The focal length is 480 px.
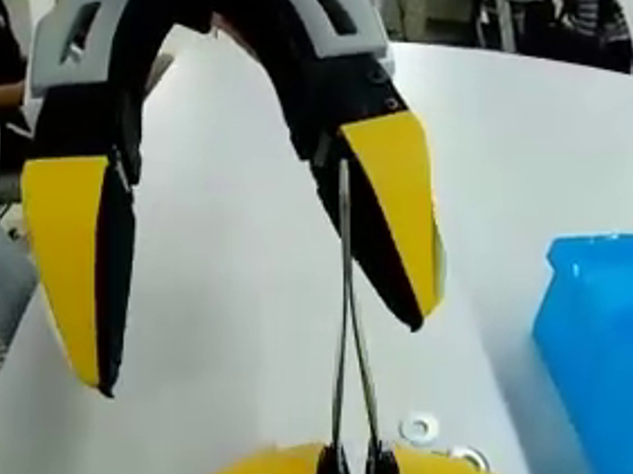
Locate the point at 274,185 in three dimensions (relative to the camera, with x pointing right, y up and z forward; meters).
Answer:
(-0.028, 0.035, 0.318)

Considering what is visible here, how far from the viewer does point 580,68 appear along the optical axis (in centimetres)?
65.6

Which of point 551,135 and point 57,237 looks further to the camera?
point 551,135

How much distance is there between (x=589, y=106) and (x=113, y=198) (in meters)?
0.57

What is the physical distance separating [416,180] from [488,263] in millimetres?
175

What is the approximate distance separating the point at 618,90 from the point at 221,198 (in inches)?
24.13

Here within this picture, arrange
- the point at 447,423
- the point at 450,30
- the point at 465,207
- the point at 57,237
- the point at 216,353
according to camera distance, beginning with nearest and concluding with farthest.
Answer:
the point at 57,237
the point at 447,423
the point at 216,353
the point at 465,207
the point at 450,30

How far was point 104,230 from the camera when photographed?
8.7cm

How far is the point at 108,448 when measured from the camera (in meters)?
0.16

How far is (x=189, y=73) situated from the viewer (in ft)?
1.67

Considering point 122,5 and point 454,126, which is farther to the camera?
point 454,126

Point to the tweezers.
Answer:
(349, 315)

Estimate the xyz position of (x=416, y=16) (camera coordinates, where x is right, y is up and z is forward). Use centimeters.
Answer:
(57.2, 131.1, 255.8)

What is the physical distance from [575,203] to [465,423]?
21.7 centimetres

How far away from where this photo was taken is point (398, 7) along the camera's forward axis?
2697 mm

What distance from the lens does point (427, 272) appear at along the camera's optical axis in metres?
0.10

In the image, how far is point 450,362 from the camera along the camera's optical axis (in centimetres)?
20.3

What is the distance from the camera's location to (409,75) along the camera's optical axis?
526mm
